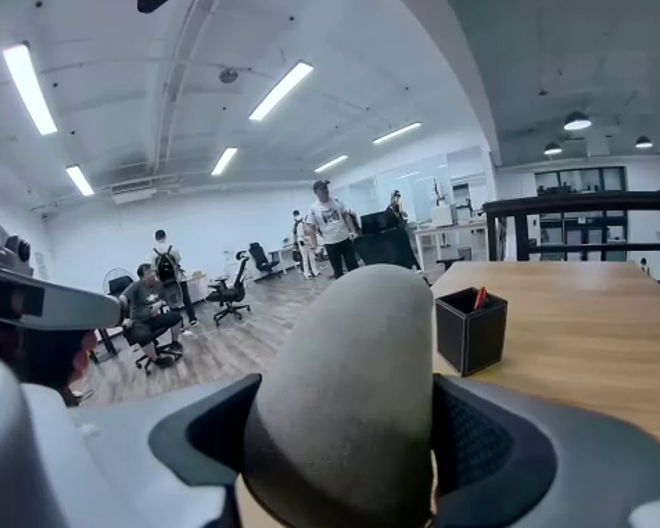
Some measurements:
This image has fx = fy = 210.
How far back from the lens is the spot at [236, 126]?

365cm

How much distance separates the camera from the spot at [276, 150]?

519cm

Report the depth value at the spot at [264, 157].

528cm

